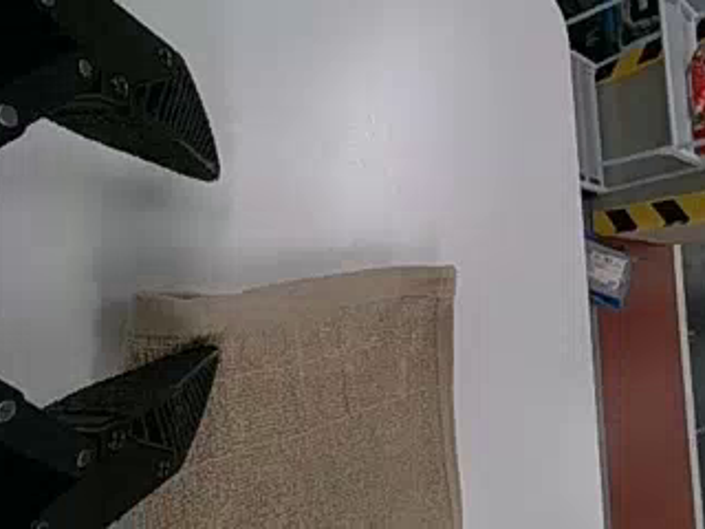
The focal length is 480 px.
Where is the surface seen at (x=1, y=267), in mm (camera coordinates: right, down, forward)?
(-120, 1, 172)

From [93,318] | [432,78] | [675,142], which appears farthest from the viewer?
[675,142]

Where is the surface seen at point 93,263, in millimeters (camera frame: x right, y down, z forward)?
(-97, 0, 187)

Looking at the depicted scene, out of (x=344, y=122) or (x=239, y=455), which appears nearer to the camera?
(x=239, y=455)

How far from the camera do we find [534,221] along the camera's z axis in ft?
1.113

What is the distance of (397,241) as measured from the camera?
0.269 metres

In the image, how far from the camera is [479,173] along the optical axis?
1.021ft

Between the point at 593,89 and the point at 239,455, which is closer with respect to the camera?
the point at 239,455

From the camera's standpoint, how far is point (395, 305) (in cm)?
24.3

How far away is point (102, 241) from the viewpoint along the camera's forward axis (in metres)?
0.189

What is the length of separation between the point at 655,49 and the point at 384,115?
1.984 m

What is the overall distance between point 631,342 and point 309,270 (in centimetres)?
232.2

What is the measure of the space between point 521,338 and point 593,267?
1640 mm

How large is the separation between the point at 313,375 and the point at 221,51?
15.3 centimetres

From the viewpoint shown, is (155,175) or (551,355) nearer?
(155,175)

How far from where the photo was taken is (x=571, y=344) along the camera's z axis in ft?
1.152

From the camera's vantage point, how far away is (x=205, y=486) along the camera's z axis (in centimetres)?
19.3

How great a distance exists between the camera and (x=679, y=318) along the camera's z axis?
95.16 inches

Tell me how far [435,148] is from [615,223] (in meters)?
1.874

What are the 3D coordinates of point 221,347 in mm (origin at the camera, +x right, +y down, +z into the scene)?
(-53, 33, 198)

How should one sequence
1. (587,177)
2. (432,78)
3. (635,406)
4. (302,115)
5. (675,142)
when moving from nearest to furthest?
(302,115)
(432,78)
(675,142)
(587,177)
(635,406)

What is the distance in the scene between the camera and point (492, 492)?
0.293 metres
